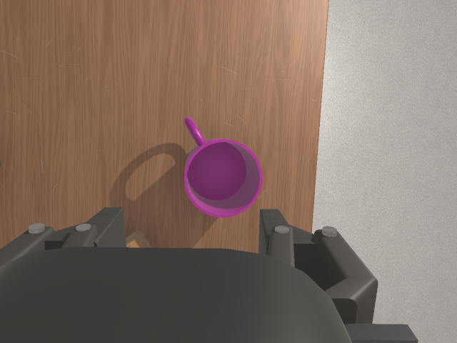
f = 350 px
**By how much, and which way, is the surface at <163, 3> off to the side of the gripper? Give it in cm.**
left 7.3

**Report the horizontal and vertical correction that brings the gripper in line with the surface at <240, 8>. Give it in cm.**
right 2.6 / up 13.6

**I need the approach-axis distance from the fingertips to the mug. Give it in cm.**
32.8

